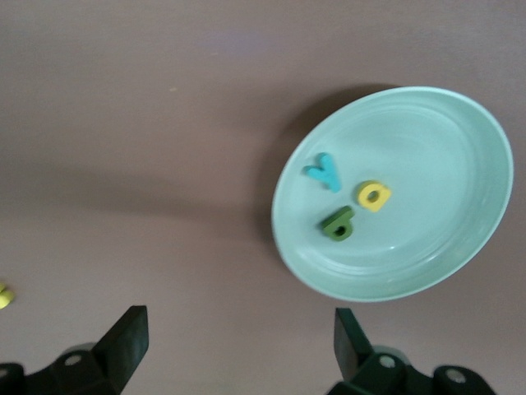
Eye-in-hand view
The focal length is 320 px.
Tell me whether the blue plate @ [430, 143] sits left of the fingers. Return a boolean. False
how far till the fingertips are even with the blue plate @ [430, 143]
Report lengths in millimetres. In the gripper's forward direction, the gap from the tips to the blue plate @ [430, 143] measures 104mm.
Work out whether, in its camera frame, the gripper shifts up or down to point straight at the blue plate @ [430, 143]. Going by the hand-eye camera, the hand must shift toward the blue plate @ [430, 143] up.
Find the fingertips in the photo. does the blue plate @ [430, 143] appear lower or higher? The blue plate @ [430, 143] is higher in the photo.
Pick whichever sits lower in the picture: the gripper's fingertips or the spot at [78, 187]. In the picture, the gripper's fingertips appear lower than the spot at [78, 187].
